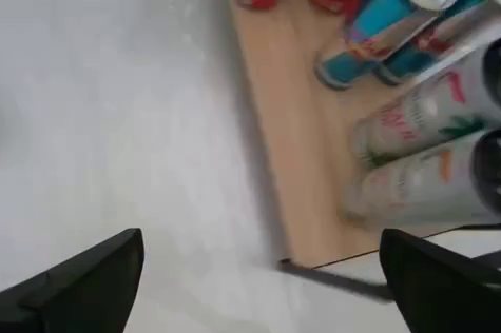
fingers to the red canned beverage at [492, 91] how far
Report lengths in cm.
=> 19 cm.
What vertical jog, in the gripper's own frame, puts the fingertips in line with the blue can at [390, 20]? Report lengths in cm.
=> 9 cm up.
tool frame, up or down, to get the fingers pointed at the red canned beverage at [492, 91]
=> Up.
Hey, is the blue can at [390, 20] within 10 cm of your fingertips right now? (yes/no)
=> No.
